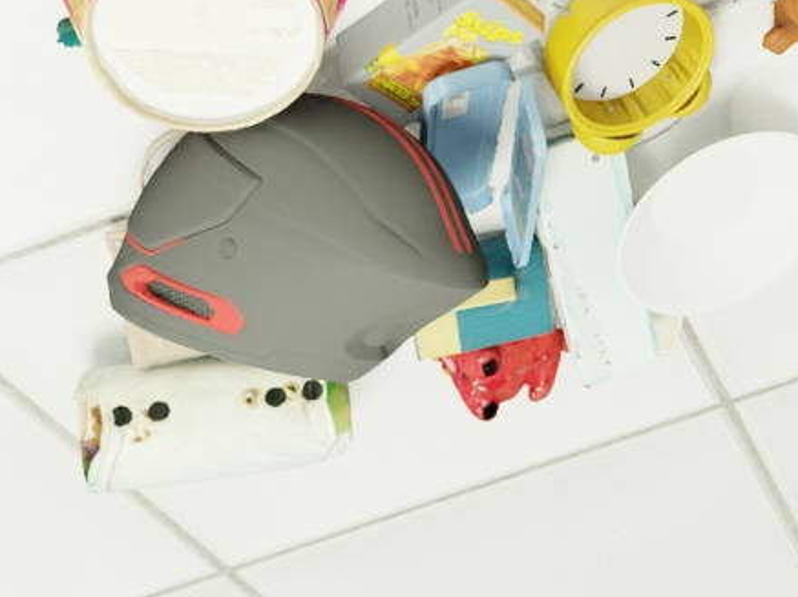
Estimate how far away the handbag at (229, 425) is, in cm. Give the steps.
Endpoints: (77, 433), (352, 409)
Real size ≈ 21.0 cm
Apparent size = sqrt((352 - 77)^2 + (433 - 409)^2) = 276 px
Focal length ≈ 1680 px
Distance = focal length * real size / apparent size = 1680 * 21.0 / 276 = 127.8 cm
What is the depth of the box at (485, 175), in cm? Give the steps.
Endpoints: (466, 67), (517, 269)
Real size ≈ 14.2 cm
Apparent size = sqrt((517 - 466)^2 + (269 - 67)^2) = 208 px
Distance = focal length * real size / apparent size = 1680 * 14.2 / 208 = 114.7 cm
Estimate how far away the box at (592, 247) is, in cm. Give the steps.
Endpoints: (570, 138), (617, 378)
Real size ≈ 17.9 cm
Apparent size = sqrt((617 - 570)^2 + (378 - 138)^2) = 245 px
Distance = focal length * real size / apparent size = 1680 * 17.9 / 245 = 122.7 cm
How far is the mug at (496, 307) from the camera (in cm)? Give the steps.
Endpoints: (421, 330), (554, 329)
Real size ≈ 10.0 cm
Apparent size = sqrt((554 - 421)^2 + (330 - 329)^2) = 133 px
Distance = focal length * real size / apparent size = 1680 * 10.0 / 133 = 126.3 cm
